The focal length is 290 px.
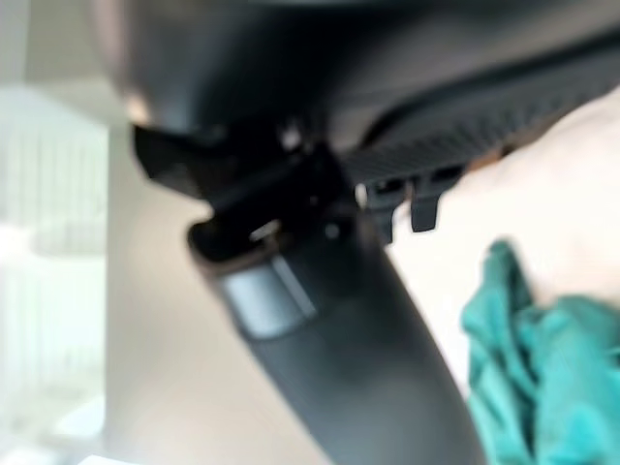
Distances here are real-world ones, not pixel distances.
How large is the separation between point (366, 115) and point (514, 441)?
32.2cm

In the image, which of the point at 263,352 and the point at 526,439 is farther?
the point at 526,439

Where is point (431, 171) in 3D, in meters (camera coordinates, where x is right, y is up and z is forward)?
(0.038, 0.022, 0.091)

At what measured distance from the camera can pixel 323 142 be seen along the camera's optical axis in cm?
6.3

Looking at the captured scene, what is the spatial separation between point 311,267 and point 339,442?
4.9 cm

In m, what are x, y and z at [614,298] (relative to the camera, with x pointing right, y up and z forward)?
(0.221, -0.041, 0.209)

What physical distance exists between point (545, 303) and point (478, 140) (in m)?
0.291

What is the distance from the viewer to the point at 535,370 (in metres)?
0.250

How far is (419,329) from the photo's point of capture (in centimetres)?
7.7

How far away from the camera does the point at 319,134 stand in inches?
2.37

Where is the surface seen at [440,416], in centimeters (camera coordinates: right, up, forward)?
(3.6, -4.8, 8.1)

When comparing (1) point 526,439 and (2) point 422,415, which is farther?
(1) point 526,439

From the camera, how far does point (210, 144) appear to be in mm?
61

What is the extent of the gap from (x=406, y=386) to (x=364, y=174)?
0.056 meters

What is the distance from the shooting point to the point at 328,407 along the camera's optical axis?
0.236 ft

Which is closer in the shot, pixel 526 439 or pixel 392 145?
pixel 392 145

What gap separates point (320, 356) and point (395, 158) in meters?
0.051

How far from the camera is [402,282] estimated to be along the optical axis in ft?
0.248

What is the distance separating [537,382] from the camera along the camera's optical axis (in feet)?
0.807

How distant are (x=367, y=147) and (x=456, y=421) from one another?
0.082 metres

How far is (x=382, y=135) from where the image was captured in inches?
2.46
